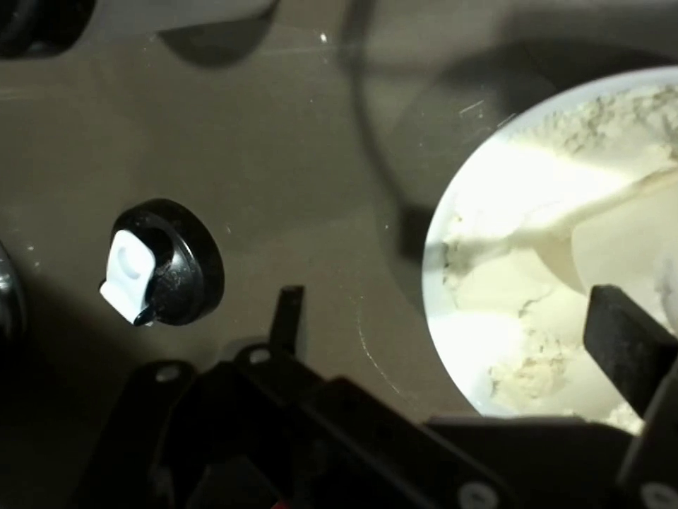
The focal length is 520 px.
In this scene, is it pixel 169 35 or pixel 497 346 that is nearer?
pixel 497 346

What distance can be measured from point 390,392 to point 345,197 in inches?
5.21

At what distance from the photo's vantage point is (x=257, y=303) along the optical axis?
0.375 m

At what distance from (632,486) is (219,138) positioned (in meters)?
0.310

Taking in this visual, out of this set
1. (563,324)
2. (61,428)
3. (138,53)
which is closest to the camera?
(563,324)

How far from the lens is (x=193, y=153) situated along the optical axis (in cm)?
35.3

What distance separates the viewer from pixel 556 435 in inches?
3.60

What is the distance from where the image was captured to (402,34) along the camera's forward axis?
0.254 metres

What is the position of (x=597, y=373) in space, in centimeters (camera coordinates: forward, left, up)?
(21.2, -10.7, -4.9)

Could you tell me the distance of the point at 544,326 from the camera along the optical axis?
8.38 inches

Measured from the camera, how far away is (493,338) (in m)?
0.215

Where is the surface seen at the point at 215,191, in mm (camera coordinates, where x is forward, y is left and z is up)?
(357, 85, 43)

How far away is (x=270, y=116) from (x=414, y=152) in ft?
0.305

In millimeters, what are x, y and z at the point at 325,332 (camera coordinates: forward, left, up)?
(352, 9, -53)

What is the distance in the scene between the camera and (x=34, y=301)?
540mm

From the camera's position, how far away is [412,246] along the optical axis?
295mm

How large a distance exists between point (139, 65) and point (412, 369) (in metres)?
0.268

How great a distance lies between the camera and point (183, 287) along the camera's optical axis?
1.195 ft

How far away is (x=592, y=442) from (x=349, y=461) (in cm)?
4.3

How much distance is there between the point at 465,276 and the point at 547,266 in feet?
0.104

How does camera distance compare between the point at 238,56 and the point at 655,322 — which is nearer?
the point at 655,322

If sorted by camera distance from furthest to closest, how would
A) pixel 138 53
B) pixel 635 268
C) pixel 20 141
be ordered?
pixel 20 141, pixel 138 53, pixel 635 268

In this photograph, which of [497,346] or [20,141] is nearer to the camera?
[497,346]
